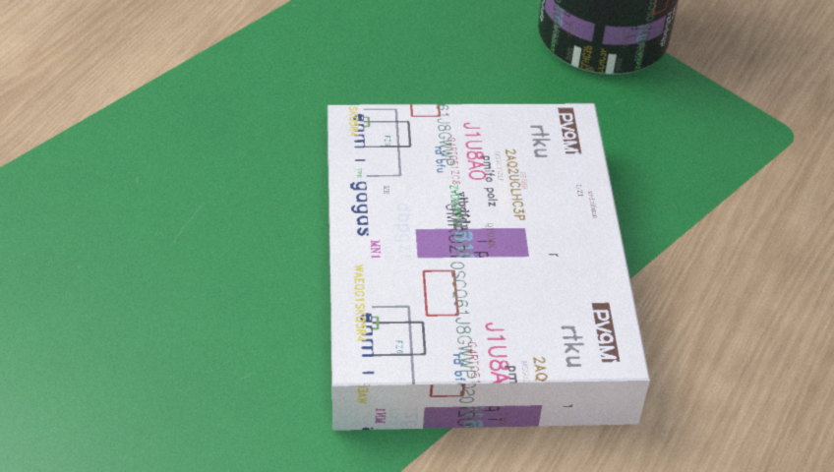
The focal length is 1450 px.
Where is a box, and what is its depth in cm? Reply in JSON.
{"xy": [477, 270], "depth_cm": 65.0}
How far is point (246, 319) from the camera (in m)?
0.669
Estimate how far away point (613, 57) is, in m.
0.780
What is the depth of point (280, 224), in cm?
70.9
